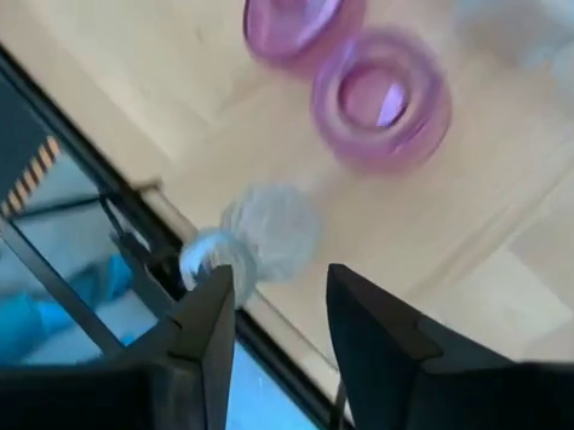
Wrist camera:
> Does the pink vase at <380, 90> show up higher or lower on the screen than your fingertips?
Higher.
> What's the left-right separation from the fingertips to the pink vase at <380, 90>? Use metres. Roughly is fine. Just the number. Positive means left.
-0.06
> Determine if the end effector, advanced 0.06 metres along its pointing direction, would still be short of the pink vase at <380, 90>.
Yep.
